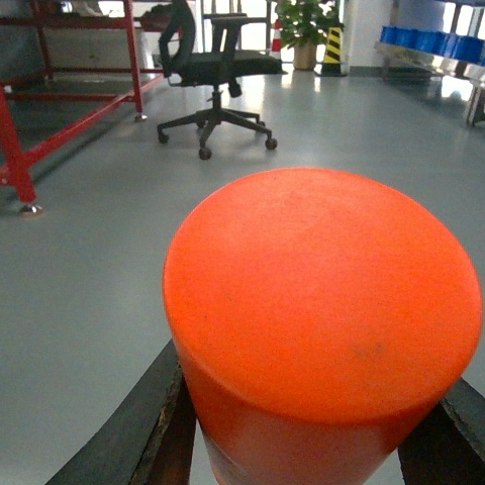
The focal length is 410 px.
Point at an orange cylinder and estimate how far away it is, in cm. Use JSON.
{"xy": [323, 300], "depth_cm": 6.0}
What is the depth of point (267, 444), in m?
0.07
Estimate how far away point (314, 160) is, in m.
1.99
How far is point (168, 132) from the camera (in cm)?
234.4
